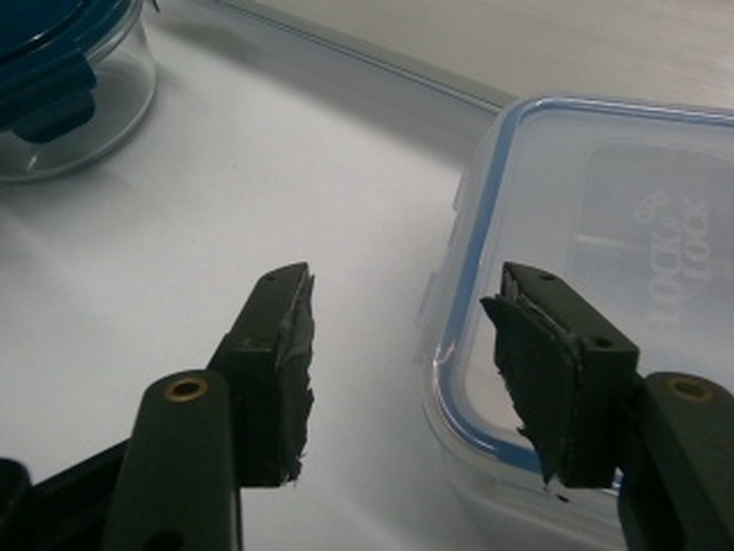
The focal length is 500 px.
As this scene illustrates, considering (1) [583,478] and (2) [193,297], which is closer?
(1) [583,478]

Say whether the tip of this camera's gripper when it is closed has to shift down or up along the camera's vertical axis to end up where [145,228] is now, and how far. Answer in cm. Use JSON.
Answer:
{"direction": "up", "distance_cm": 3.0}

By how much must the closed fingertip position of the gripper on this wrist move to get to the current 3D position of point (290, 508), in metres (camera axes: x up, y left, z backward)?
(-0.072, 0.034, -0.055)

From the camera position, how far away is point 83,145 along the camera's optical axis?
0.283 m

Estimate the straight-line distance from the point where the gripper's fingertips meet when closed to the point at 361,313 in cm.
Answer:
9.6

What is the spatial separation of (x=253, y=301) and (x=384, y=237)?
0.472 ft

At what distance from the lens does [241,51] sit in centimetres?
32.4

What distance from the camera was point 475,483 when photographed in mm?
166

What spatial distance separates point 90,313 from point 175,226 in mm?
56

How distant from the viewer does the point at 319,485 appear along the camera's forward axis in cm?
17.1

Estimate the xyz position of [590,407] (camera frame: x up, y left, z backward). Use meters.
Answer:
(-0.019, -0.033, -0.073)

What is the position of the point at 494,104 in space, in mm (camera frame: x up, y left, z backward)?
(89, -66, -259)

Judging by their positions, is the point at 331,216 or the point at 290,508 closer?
the point at 290,508

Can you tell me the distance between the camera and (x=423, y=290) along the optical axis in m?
0.211

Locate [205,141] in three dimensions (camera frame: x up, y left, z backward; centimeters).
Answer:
(7.5, 9.0, -27.8)

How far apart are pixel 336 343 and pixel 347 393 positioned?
0.022 meters

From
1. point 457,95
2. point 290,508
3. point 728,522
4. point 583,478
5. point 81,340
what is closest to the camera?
point 728,522

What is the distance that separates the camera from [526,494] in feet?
0.533

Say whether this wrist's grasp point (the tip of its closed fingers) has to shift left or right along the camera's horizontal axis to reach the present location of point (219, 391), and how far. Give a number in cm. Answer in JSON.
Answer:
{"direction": "left", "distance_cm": 2.8}

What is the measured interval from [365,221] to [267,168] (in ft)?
0.215

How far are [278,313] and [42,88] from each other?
20.6 cm

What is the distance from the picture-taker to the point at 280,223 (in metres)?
0.239

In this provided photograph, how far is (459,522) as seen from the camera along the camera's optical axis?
0.526 feet

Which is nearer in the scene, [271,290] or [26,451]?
[271,290]

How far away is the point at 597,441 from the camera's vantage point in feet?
0.244

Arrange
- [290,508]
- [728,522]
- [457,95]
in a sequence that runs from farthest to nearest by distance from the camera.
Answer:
[457,95] > [290,508] > [728,522]

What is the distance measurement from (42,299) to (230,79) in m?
0.169
